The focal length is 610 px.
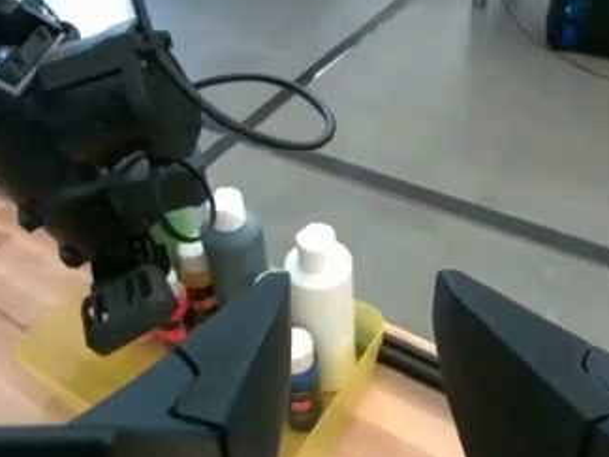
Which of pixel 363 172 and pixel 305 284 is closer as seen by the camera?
pixel 305 284

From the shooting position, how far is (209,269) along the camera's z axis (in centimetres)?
50.9

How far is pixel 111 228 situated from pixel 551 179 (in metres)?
1.856

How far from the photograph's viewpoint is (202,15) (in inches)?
121.89

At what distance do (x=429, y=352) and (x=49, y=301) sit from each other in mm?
378

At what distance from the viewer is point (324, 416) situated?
450 mm

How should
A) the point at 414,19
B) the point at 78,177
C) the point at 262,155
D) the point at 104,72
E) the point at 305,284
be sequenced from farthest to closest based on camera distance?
1. the point at 414,19
2. the point at 262,155
3. the point at 305,284
4. the point at 78,177
5. the point at 104,72

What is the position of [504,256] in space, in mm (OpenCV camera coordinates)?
(576, 79, 1758)

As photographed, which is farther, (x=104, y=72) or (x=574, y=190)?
(x=574, y=190)

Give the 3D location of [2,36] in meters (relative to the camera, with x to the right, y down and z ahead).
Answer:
(-0.167, -0.106, 0.337)

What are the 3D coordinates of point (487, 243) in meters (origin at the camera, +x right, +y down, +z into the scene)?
(0.540, 0.042, 1.801)

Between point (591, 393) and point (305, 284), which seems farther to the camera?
point (305, 284)

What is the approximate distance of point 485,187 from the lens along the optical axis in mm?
1986

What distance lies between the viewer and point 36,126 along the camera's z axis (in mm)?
323

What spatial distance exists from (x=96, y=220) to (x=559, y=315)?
1469 mm

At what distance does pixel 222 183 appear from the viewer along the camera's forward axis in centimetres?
209.0

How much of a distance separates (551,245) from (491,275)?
225 millimetres

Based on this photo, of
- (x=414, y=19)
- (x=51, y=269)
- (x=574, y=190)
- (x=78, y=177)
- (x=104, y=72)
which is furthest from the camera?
(x=414, y=19)

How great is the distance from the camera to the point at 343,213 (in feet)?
6.380

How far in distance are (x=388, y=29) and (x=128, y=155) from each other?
2705mm

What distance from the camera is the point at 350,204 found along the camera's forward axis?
1973mm

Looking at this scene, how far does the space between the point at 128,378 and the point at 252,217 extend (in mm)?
194

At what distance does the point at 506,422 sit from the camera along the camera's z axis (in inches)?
3.01
